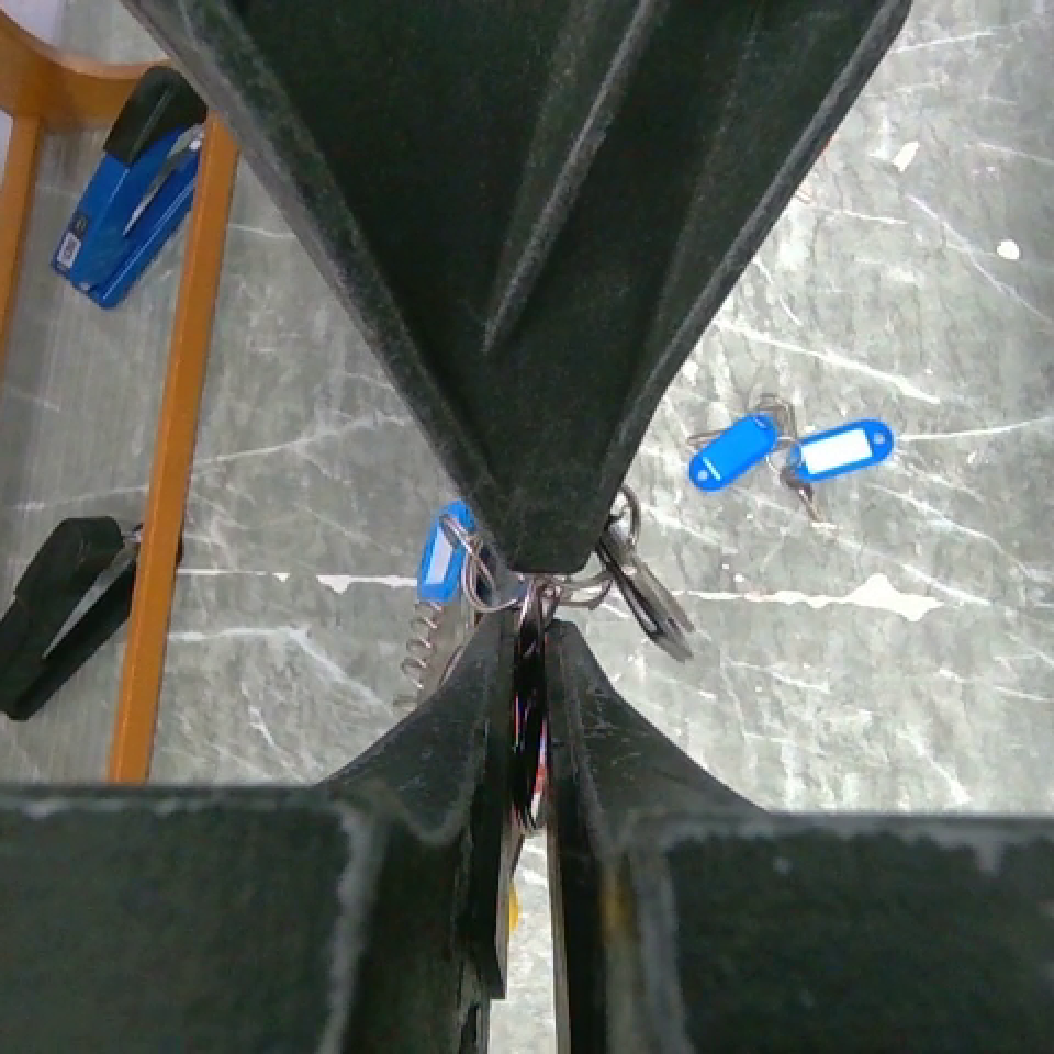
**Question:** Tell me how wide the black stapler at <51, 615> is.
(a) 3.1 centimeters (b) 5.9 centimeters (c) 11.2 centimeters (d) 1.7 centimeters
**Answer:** (b) 5.9 centimeters

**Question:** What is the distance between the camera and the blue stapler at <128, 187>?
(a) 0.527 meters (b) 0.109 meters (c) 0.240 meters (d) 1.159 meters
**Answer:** (a) 0.527 meters

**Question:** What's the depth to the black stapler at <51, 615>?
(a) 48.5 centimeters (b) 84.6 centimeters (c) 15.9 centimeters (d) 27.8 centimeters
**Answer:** (a) 48.5 centimeters

